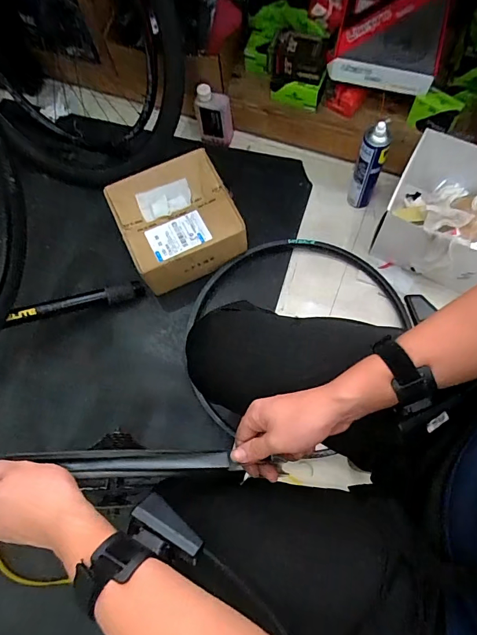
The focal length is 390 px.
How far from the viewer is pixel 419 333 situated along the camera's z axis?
0.35 metres

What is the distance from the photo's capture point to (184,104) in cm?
120.1

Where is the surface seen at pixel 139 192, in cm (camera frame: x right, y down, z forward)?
(-23.7, -29.2, 104.2)

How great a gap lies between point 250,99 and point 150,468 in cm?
108.3

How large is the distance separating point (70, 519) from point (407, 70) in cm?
117.2

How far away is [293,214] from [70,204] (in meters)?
0.63

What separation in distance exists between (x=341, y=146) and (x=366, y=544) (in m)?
1.09

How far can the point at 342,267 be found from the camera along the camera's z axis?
1062mm

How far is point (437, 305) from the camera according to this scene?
1.03 m

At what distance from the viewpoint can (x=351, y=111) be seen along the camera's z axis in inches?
44.02

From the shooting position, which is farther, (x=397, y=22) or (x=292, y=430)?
(x=397, y=22)

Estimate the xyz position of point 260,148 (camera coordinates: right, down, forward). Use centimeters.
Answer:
(7.4, -47.8, 123.9)

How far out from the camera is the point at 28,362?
98.3cm

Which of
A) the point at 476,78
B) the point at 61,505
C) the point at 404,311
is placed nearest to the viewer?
the point at 61,505

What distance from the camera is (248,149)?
4.100 feet

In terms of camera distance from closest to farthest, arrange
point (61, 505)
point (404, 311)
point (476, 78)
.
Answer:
point (61, 505) → point (404, 311) → point (476, 78)

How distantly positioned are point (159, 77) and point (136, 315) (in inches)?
24.38

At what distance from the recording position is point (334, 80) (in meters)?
1.08

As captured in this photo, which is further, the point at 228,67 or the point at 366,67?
the point at 228,67

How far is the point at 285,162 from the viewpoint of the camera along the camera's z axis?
1223 mm

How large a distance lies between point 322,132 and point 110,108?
0.59m

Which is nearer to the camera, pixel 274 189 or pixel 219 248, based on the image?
pixel 219 248

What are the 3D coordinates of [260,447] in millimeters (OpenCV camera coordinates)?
(23, 132, 371)
